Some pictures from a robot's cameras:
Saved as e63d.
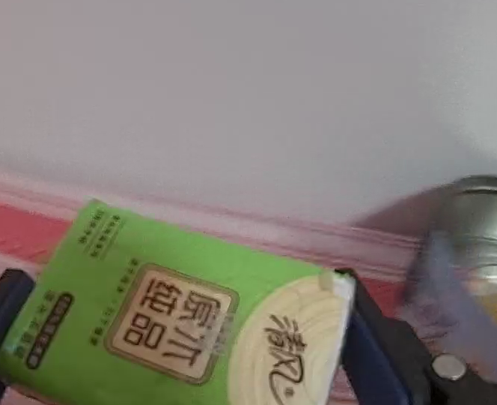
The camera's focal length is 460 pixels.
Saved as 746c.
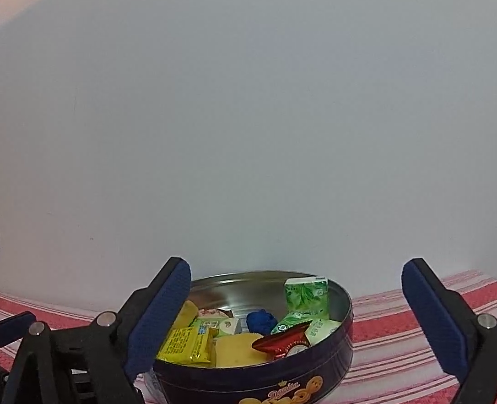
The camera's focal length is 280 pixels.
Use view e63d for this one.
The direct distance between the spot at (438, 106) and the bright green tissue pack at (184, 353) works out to 0.312 meters.
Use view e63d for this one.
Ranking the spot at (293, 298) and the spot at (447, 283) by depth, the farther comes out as the spot at (447, 283).
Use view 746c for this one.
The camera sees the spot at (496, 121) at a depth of 0.348 meters.
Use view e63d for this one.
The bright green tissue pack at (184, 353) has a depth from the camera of 0.082 meters.
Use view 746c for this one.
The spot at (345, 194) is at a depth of 0.394 meters.
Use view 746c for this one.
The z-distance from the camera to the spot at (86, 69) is 0.381 meters.
